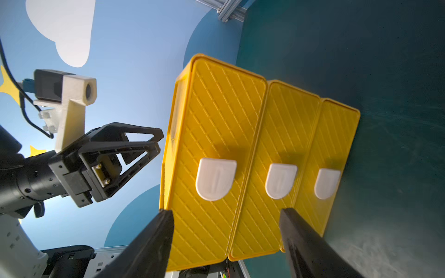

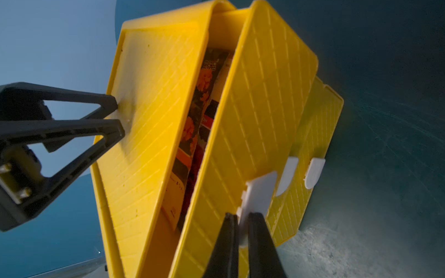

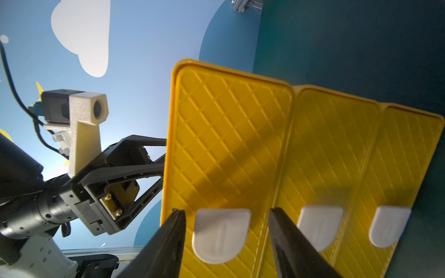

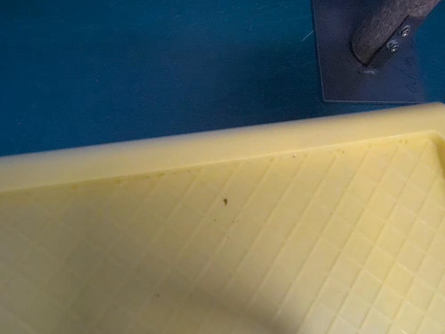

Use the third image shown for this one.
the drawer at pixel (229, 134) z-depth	90 mm
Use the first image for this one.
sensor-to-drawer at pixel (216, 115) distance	137 mm
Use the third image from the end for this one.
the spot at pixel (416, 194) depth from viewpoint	180 mm
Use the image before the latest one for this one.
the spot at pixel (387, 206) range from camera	127 mm
